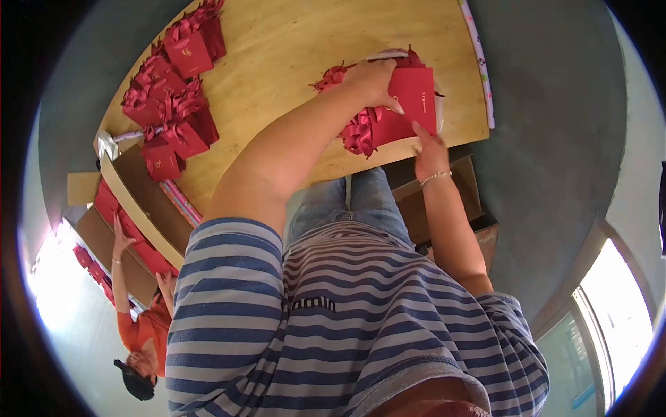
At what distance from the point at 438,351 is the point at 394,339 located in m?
0.04

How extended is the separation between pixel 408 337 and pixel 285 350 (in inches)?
3.66

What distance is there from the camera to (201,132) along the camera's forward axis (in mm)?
513

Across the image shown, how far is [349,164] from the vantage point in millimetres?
689

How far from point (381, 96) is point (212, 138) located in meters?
0.56

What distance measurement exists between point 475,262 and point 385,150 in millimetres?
469

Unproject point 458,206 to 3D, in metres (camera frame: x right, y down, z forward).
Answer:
(0.182, -0.004, 0.337)

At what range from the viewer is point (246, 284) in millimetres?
133

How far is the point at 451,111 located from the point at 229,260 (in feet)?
2.32

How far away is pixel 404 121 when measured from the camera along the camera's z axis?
0.39m

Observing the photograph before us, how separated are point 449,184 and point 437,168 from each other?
0.112ft

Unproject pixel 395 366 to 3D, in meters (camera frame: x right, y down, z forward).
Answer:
(0.030, 0.110, 0.117)

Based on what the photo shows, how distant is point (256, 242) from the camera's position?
0.16m

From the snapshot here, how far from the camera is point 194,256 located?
0.13m

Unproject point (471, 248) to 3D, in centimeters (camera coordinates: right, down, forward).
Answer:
(20.5, 6.9, 32.5)

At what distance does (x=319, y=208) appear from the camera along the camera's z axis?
58.9 centimetres

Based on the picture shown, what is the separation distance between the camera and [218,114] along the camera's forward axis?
556 mm

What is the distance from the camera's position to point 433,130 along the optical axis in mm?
389
